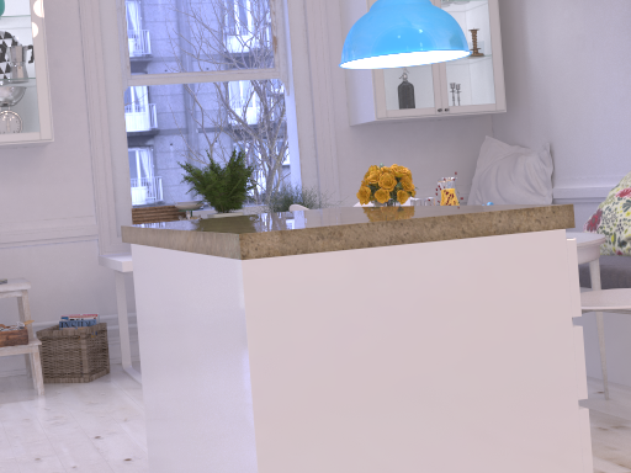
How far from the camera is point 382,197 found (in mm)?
4485

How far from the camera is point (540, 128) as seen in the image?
20.9 feet

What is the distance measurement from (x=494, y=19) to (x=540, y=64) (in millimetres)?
383

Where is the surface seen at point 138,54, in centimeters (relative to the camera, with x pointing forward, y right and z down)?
(623, -102, -105)

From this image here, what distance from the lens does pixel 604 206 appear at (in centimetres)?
509

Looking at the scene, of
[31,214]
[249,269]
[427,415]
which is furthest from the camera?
[31,214]

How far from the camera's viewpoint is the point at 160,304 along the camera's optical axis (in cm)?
255

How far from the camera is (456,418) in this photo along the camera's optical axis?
6.63 ft

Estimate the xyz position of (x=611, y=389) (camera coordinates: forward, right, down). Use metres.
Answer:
(4.50, 1.17, 0.61)

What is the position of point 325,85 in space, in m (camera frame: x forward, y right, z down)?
(6.47, 0.06, -0.89)

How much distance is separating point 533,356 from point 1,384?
160 inches

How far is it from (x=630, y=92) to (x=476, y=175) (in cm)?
126

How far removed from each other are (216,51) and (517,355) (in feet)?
15.2

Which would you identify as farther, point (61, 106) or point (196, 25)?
point (196, 25)

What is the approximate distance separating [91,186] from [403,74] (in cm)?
186

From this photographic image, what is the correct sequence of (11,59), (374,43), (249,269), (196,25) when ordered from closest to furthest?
(249,269), (374,43), (11,59), (196,25)

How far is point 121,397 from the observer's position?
5.00 metres

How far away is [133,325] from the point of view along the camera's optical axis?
604 cm

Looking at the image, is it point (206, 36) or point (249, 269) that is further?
point (206, 36)

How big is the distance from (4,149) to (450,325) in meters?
4.33

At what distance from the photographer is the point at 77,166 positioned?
5.98m

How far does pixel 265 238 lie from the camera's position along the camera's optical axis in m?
1.89

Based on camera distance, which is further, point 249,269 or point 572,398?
point 572,398
